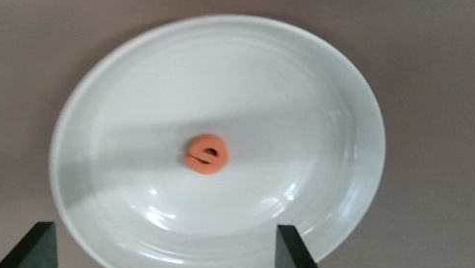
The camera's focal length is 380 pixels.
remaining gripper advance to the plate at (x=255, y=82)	2.6 inches
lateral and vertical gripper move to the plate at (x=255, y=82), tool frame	right: 1.9 inches / up: 2.4 inches
